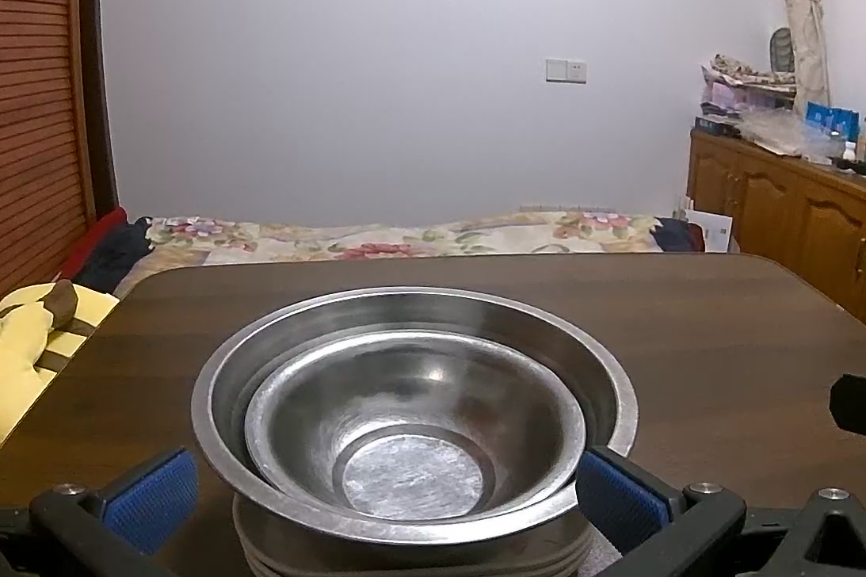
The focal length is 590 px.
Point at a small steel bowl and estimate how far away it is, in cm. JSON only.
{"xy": [411, 440], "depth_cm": 26.7}
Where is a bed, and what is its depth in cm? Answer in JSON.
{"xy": [387, 234], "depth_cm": 158.1}
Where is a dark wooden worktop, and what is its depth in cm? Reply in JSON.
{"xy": [743, 321], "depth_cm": 44.0}
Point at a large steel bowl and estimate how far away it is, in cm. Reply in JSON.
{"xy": [221, 392], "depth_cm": 22.8}
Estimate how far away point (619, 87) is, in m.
2.180
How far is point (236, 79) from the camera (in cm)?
213.4
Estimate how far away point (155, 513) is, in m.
0.118
